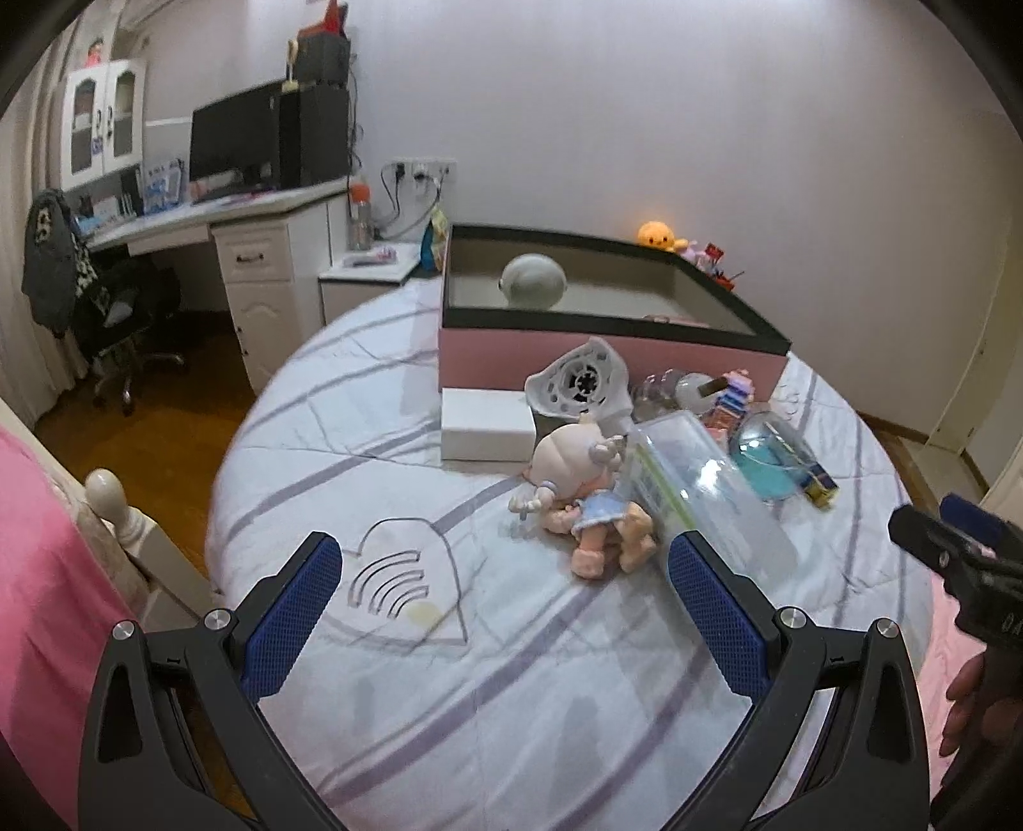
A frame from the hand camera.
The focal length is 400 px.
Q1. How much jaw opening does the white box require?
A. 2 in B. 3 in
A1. A.

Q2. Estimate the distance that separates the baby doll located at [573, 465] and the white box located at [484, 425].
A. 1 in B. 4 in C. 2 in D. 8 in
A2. C.

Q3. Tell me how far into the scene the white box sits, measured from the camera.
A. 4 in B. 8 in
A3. B.

